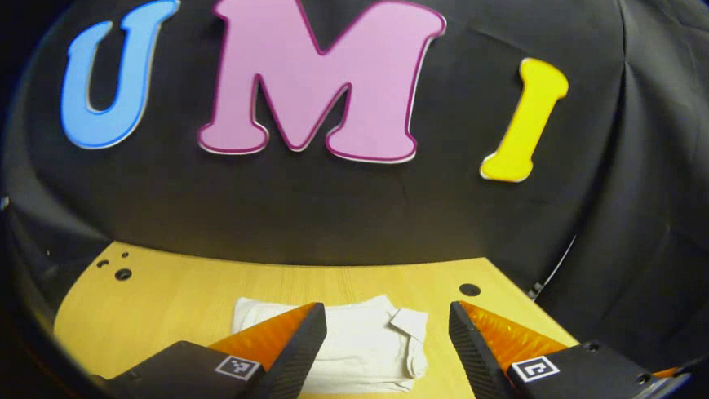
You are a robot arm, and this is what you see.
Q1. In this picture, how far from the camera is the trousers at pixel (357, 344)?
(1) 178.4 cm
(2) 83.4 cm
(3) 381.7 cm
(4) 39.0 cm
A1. (4) 39.0 cm

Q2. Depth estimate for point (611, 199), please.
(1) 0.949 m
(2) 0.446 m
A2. (2) 0.446 m

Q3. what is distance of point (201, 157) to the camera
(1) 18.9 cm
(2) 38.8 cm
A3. (2) 38.8 cm

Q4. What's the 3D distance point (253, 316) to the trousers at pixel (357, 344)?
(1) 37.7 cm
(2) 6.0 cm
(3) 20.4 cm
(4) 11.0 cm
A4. (3) 20.4 cm

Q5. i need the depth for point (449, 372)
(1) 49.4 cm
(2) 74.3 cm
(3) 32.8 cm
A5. (3) 32.8 cm

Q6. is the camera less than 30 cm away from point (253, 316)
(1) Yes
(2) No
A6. (2) No

